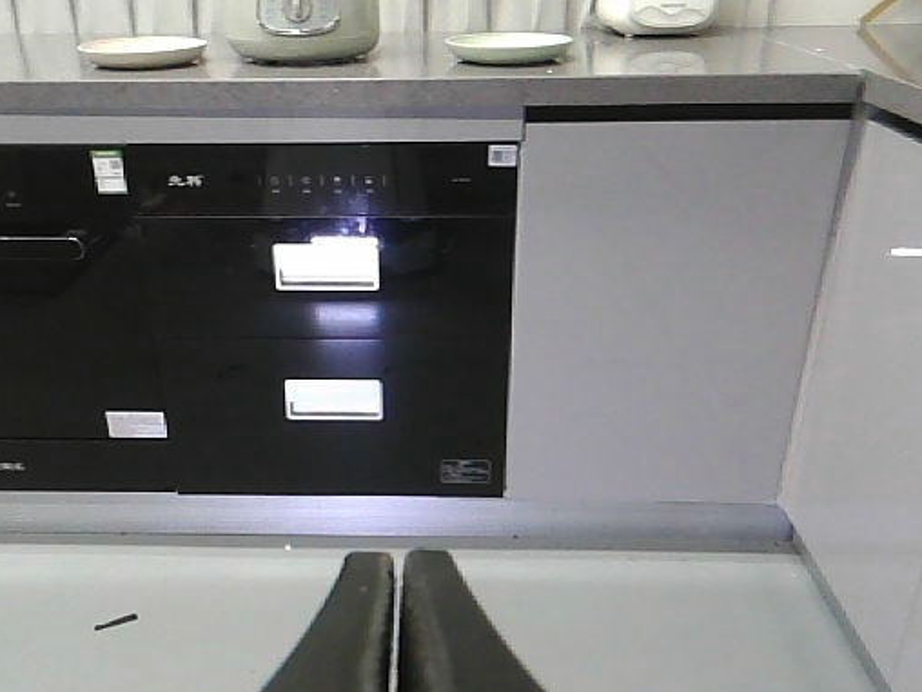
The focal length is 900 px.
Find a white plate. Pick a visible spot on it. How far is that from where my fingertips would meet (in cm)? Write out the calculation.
Where the fingertips would meet: pixel (399, 618), depth ~ 12.0 cm
White plate: pixel (494, 48), depth ~ 131.7 cm
Ahead = object depth - fingertip depth = 131.7 - 12.0 = 119.7 cm
Right of the fingertips ~ 14.0 cm
Down from the fingertips ~ -53.5 cm
Straight-line distance = sqrt(ahead**2 + right**2 + down**2) = sqrt(119.7**2 + 14.0**2 + (-53.5)**2) = 131.9 cm
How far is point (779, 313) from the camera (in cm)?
140.4
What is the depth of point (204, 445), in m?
1.57
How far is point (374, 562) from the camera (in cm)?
12.0
